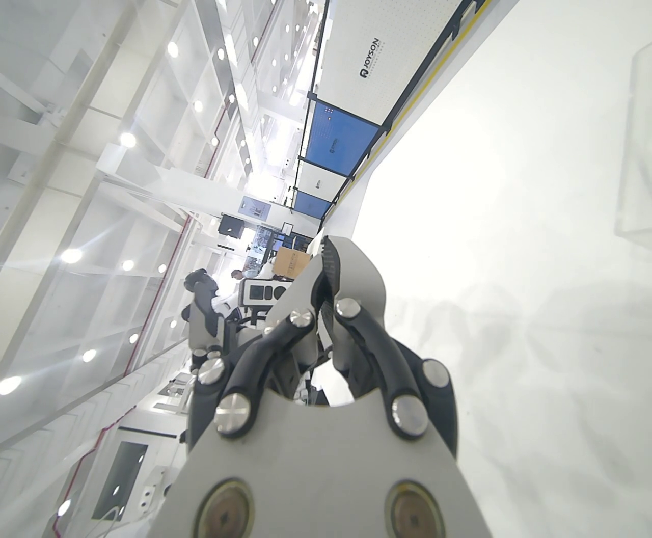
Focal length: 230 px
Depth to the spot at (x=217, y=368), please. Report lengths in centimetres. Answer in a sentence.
From where the picture was taken, the spot at (x=217, y=368) is about 7.0 cm away.
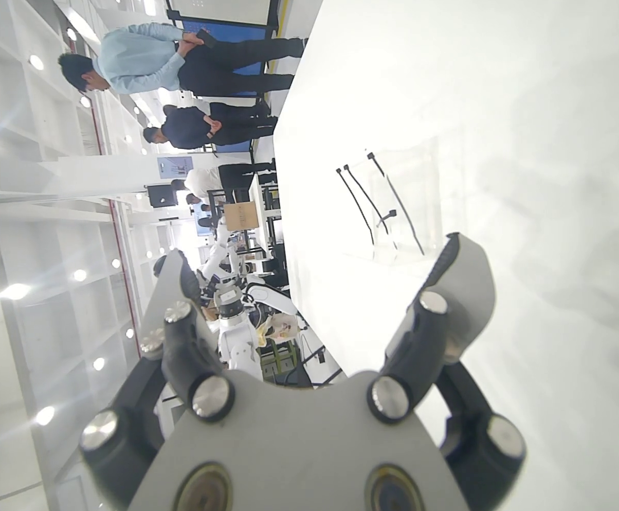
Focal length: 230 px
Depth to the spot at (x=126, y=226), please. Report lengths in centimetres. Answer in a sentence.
From where the picture was taken, the spot at (x=126, y=226) is about 401.0 cm away.
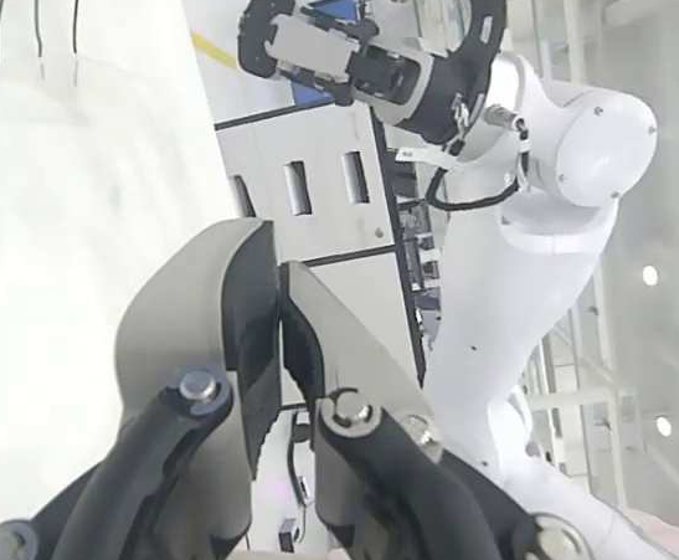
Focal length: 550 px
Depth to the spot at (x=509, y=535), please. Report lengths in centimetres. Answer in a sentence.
From where the picture was taken, the spot at (x=509, y=535) is about 8.1 cm away.
